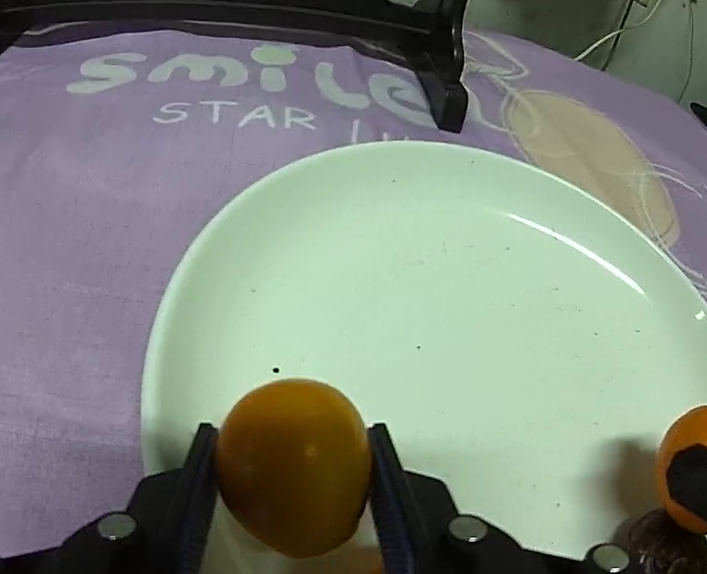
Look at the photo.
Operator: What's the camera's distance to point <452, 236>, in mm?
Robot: 226 mm
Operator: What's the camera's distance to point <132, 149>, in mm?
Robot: 214 mm
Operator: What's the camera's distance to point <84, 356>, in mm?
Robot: 146 mm
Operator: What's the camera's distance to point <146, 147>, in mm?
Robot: 217 mm
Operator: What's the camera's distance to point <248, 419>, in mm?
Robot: 98 mm
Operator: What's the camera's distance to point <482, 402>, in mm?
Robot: 175 mm
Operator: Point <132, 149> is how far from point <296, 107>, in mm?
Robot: 97 mm
